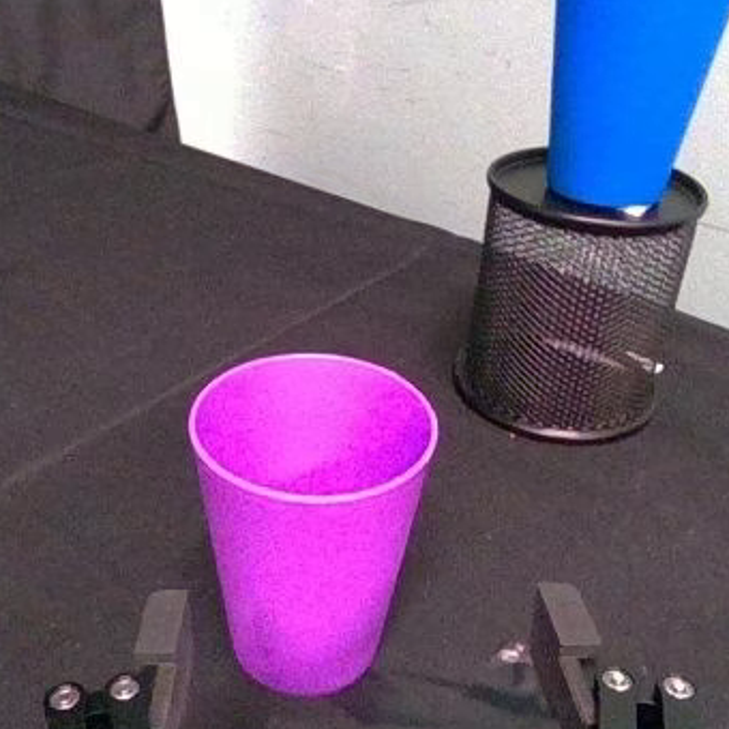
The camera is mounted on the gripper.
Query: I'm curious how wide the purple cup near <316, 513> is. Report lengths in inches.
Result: around 2.1 in
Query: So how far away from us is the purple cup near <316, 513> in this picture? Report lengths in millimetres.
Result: around 188 mm
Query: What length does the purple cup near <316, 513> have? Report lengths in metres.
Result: around 0.095 m
